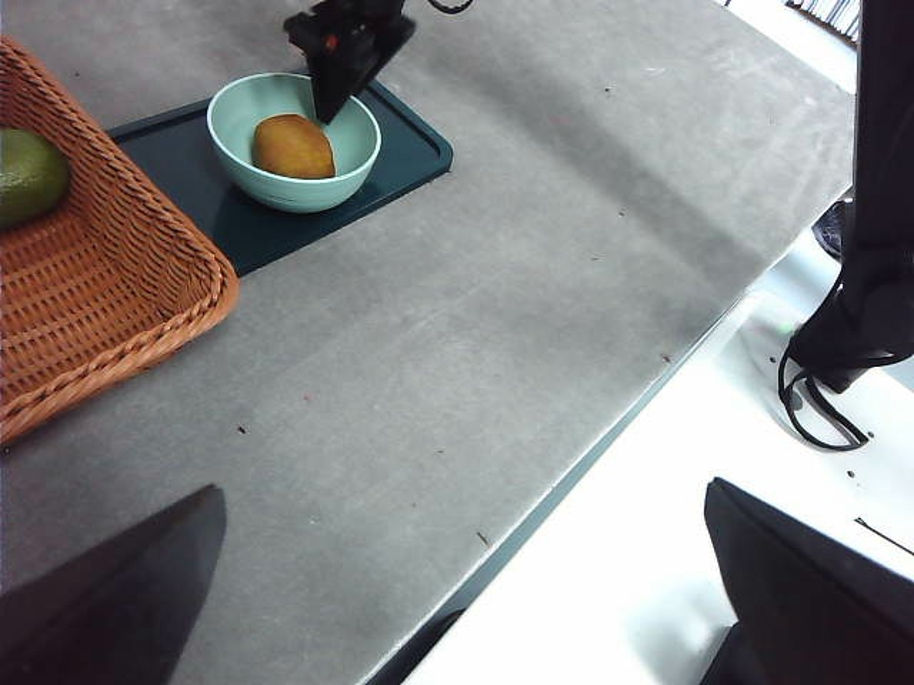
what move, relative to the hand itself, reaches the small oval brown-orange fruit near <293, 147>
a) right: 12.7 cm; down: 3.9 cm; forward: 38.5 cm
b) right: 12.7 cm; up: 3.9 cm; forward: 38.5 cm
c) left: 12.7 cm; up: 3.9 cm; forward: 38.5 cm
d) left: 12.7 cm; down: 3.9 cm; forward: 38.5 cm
c
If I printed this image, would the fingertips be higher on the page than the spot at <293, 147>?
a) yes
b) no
b
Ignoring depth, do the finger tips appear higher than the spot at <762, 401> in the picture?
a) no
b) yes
a
